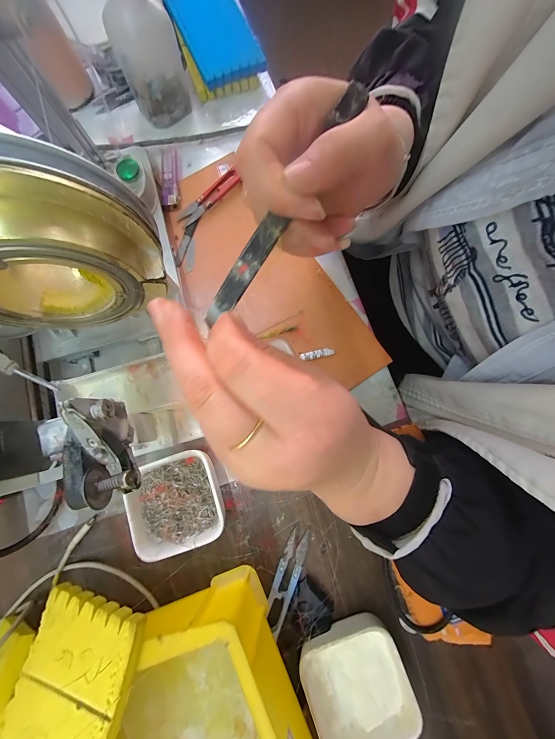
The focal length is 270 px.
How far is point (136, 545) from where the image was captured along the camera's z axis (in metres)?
0.241

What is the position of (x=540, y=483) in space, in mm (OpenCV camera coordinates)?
(161, 70, 167)

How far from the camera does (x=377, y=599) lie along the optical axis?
0.255 m

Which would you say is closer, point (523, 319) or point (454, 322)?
point (523, 319)

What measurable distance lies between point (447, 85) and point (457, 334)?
0.182 meters

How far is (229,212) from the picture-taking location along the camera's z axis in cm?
32.7

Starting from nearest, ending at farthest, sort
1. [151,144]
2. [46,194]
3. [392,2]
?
[46,194] → [151,144] → [392,2]

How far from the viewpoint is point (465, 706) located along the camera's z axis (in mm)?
215

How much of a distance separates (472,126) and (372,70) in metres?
0.099

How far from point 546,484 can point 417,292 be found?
233 millimetres

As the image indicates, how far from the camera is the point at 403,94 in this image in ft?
0.633

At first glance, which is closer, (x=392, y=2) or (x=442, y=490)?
(x=442, y=490)

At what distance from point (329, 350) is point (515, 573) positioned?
0.212 m

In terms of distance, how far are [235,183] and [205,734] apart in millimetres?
540

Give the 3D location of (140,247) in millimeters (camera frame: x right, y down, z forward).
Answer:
(-84, -75, 167)

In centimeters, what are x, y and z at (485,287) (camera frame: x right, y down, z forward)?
(16.6, -6.6, 21.8)

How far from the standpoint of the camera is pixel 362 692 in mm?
230

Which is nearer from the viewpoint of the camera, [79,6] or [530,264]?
[530,264]

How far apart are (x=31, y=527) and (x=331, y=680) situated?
316 mm

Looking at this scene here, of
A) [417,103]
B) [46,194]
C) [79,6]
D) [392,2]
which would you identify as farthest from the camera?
[392,2]

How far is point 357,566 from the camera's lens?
0.269 metres

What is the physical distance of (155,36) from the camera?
280 millimetres

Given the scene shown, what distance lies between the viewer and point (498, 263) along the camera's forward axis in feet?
0.682
